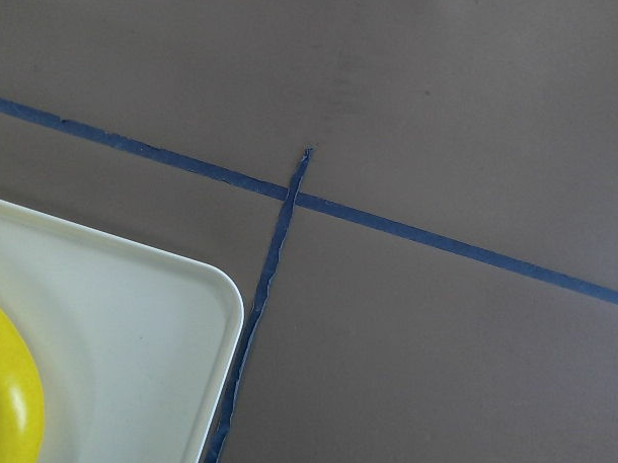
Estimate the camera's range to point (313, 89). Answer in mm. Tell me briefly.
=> The distance between the lens and point (313, 89) is 355 mm.
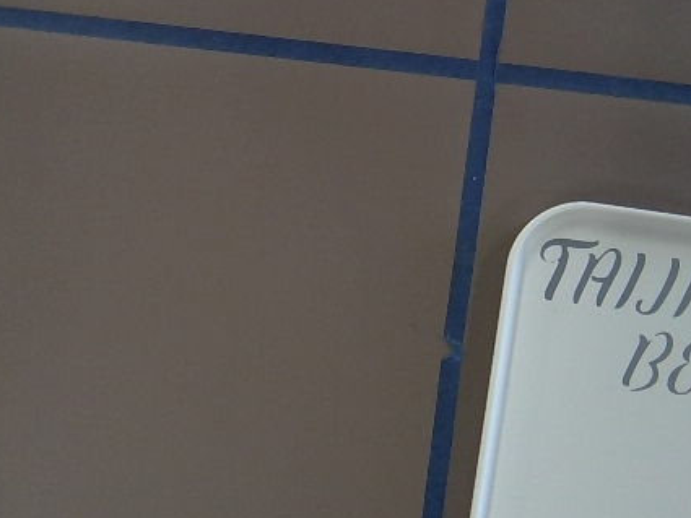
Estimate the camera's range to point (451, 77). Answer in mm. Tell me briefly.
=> The distance between the lens and point (451, 77) is 370 mm.
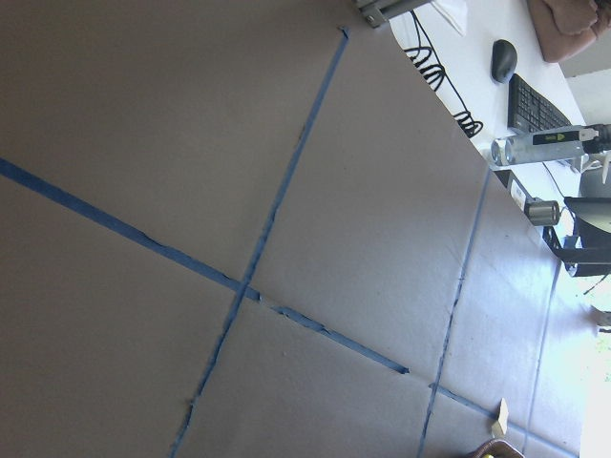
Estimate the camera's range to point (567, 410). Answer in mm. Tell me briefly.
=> The distance between the lens and point (567, 410) is 1074 mm.
